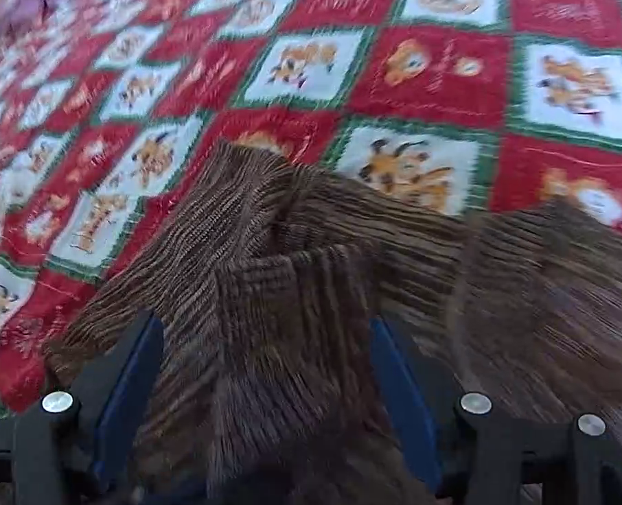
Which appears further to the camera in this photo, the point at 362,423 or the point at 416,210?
the point at 416,210

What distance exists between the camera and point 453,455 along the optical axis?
0.066 m

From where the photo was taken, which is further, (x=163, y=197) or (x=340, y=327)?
(x=163, y=197)

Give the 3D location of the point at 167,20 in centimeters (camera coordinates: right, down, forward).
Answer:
(-17.6, -28.9, 45.0)

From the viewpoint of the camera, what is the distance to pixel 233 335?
0.165 meters

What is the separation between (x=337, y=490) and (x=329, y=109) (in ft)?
0.687

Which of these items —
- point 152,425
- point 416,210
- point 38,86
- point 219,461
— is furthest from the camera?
point 38,86

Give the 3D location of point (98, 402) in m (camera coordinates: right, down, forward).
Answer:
(-0.039, 0.030, 0.070)

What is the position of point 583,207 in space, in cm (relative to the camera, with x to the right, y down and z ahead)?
(13.2, -1.8, 17.2)

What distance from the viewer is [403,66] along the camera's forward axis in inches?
9.91

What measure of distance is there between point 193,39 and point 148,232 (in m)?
0.258

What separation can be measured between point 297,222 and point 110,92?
0.317m

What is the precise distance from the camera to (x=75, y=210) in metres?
0.292

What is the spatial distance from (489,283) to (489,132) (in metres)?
0.094

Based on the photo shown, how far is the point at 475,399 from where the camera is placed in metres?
0.076

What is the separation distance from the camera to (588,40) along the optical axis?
0.717 ft

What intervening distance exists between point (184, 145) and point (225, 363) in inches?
7.03

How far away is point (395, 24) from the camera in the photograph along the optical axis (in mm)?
277

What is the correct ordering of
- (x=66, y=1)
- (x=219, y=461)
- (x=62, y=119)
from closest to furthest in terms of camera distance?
(x=219, y=461) < (x=62, y=119) < (x=66, y=1)

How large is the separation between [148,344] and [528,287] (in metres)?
0.140

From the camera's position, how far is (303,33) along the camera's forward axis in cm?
30.8

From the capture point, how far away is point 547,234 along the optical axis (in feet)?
0.523

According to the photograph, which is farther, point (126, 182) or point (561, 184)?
point (126, 182)
